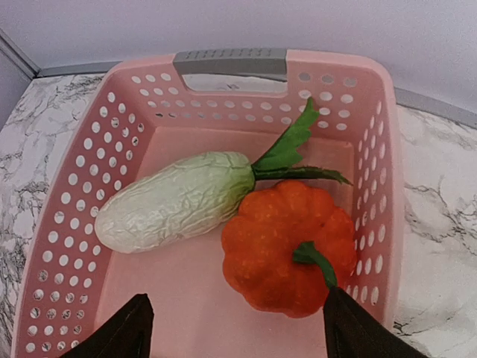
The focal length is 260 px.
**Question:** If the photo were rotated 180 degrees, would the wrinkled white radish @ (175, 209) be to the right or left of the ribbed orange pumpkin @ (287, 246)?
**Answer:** Right.

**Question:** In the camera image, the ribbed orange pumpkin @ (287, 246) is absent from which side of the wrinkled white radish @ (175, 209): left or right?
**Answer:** Left.

